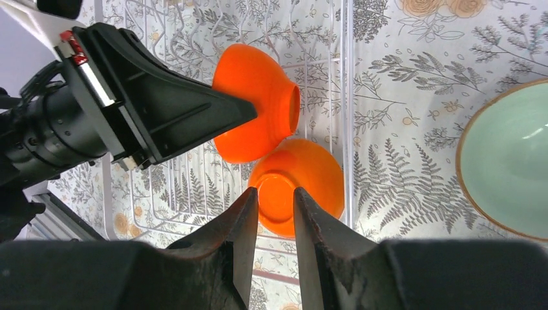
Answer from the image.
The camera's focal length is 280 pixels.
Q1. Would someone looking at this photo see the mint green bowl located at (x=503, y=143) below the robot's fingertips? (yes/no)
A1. No

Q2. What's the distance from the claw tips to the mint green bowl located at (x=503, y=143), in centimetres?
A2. 22.5 centimetres

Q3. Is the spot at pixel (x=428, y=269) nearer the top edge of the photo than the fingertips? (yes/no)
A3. No

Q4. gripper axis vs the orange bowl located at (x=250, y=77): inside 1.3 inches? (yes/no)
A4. Yes

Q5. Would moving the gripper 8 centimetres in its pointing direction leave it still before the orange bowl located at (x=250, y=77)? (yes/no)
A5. Yes

